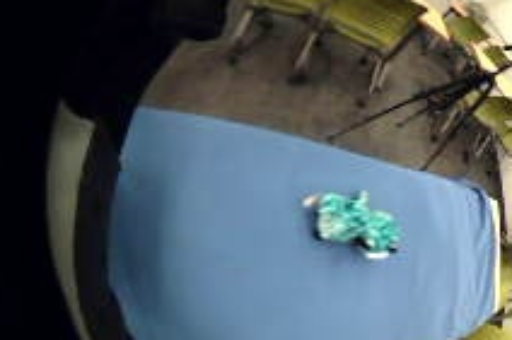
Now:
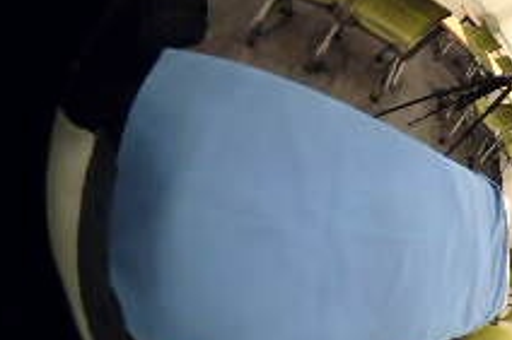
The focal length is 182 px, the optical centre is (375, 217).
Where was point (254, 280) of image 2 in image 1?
[238, 315]
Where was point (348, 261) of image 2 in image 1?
[316, 293]
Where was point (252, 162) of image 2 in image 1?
[222, 218]
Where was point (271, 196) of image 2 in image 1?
[242, 245]
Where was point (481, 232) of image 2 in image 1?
[463, 243]
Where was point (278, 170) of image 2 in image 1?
[245, 221]
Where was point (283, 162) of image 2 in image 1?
[248, 214]
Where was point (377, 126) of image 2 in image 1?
[338, 158]
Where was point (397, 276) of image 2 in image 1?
[365, 301]
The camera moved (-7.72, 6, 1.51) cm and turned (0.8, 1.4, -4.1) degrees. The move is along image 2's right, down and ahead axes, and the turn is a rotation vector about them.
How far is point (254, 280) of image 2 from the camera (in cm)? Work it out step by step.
Same point in image 1: (238, 315)
Lens distortion: too large to triangulate
Depth ≈ 19.5 cm
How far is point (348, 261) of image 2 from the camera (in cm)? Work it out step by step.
Same point in image 1: (316, 293)
Lens distortion: too large to triangulate
Depth ≈ 27.0 cm
